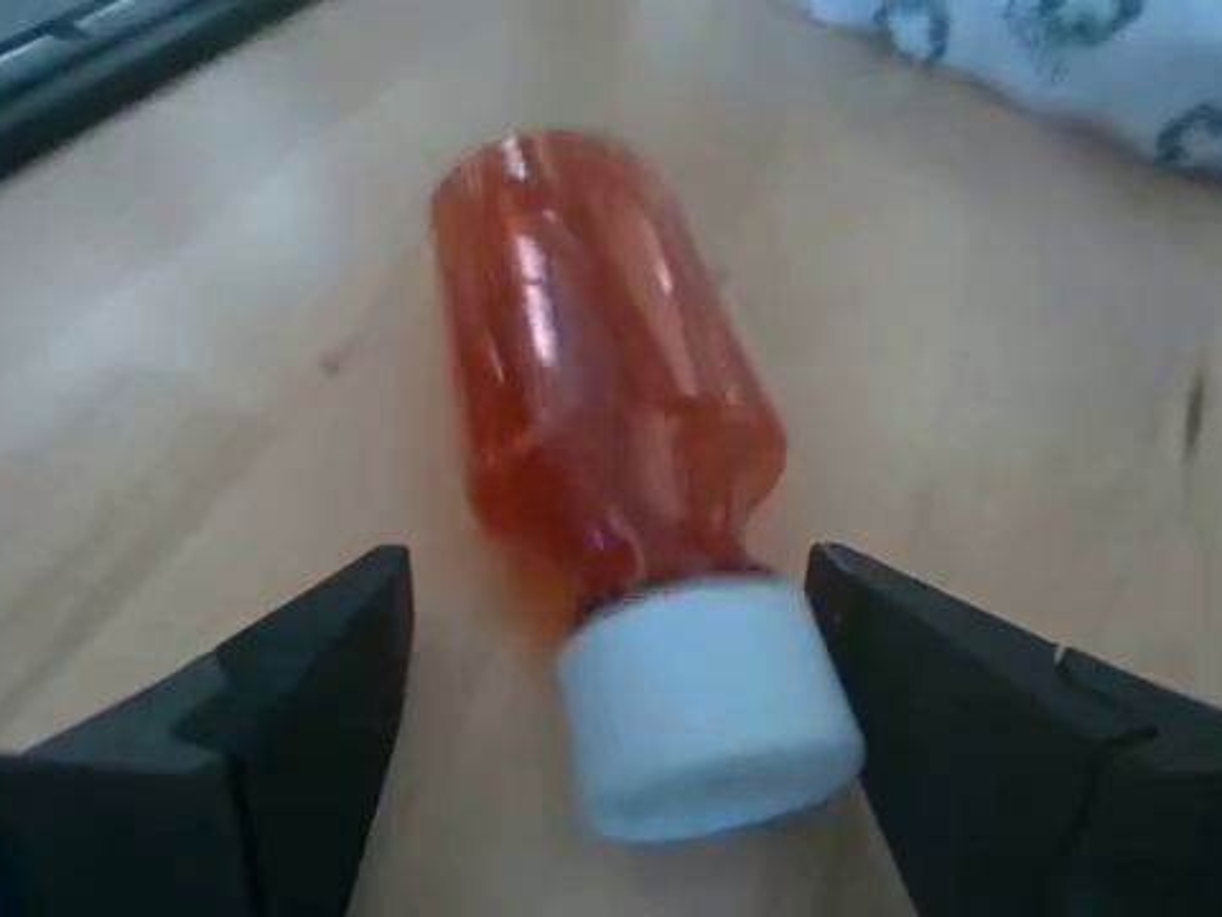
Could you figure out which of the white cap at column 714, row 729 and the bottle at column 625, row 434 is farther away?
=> The bottle, I'd say.
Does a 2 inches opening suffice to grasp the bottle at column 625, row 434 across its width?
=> yes
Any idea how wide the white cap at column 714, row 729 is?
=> Around 2.7 centimetres across.
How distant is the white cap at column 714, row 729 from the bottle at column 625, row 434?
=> Best guess: 3.6 centimetres.
